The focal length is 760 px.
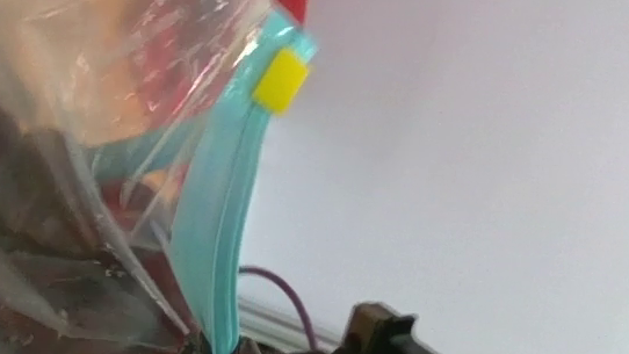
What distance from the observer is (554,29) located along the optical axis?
0.66 m

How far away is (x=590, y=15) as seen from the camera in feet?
2.10

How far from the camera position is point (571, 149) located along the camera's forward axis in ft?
2.31

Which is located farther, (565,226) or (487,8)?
(565,226)

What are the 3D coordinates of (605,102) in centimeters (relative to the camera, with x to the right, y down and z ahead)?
(24.2, -6.0, 67.5)

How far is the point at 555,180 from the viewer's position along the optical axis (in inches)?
28.70

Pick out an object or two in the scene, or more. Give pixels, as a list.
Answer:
- yellow slider (279,80)

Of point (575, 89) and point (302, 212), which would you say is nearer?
point (575, 89)

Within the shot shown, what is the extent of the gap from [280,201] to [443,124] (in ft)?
0.68

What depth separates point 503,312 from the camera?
83.5 cm

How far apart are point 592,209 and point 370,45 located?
10.10 inches

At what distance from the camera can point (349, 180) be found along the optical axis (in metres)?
0.80

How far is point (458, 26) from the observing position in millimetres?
674

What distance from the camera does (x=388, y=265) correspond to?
84.6 cm

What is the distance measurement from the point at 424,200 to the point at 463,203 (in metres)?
0.04

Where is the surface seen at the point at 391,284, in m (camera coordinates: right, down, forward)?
(0.085, 0.123, 0.859)

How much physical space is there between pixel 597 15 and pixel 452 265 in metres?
0.29

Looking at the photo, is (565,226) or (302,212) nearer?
(565,226)
